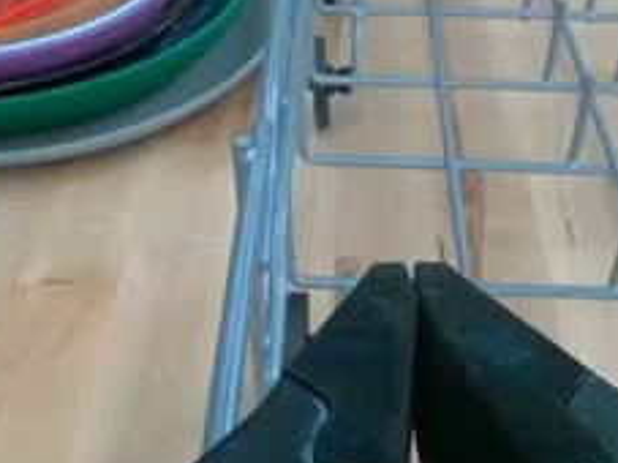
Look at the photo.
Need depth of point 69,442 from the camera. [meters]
Point 69,442 sits about 0.311 meters away.

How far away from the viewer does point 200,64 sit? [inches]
I'd say 17.9 inches.

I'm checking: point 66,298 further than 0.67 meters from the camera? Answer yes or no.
no

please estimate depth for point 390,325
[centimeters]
About 8.6 centimeters from the camera.

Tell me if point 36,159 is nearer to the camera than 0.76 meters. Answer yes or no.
yes

